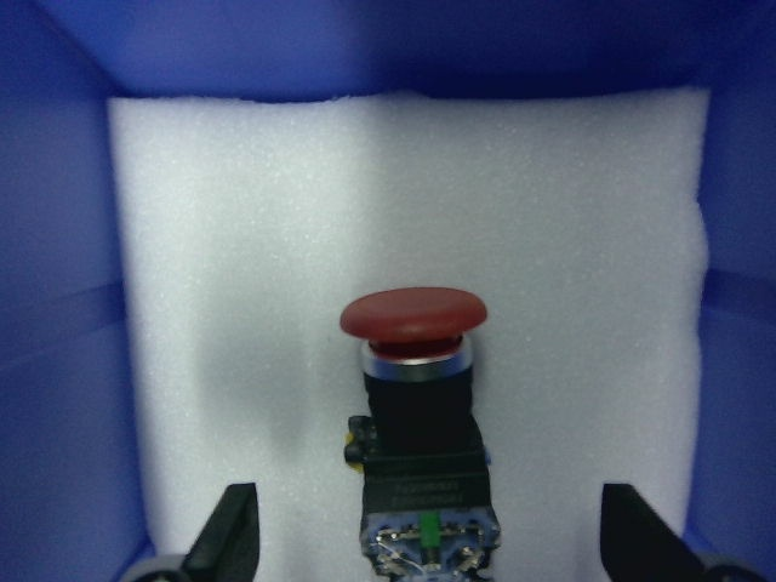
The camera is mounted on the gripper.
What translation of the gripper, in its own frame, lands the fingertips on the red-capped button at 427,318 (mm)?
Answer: 4 mm to the left, 54 mm up, 19 mm back.
